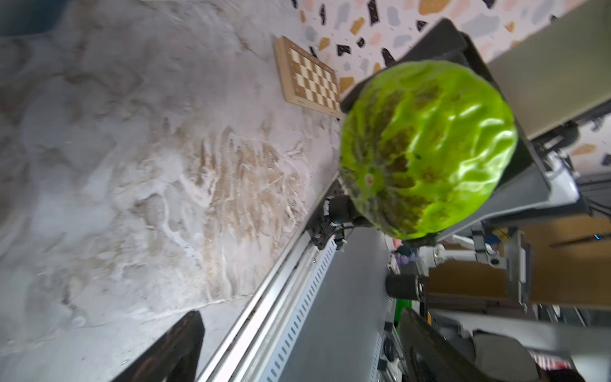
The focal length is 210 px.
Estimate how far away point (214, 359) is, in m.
0.273
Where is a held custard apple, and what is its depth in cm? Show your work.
Position in the image: (426, 149)
Opposite edges: (355, 102), (490, 194)
Size in the image = √((490 - 355)² + (194 - 102)²) = 163 px
Real size ≈ 6.1 cm
Depth = focal length × real size / size in the image = 210 × 6.1 / 163 = 7.9 cm
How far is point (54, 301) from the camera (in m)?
0.178
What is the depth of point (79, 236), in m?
0.195
